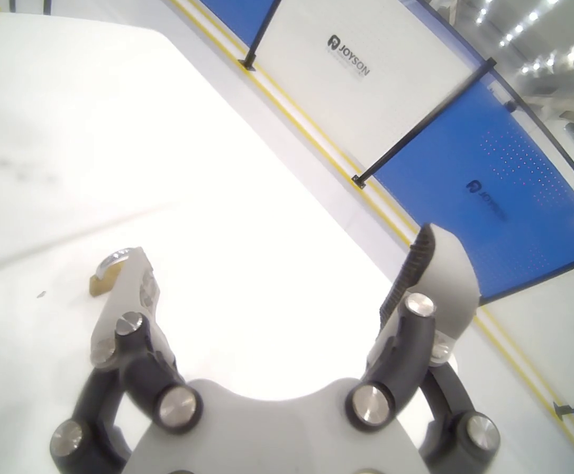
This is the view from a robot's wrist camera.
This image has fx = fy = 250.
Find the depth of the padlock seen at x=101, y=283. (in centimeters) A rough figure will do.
around 22 cm

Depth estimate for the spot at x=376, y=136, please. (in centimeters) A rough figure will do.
around 199 cm

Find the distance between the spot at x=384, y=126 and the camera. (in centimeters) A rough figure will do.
around 193 cm

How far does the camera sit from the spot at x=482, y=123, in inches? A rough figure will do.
around 64 in

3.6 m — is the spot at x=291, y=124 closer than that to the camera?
yes

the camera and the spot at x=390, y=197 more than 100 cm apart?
yes

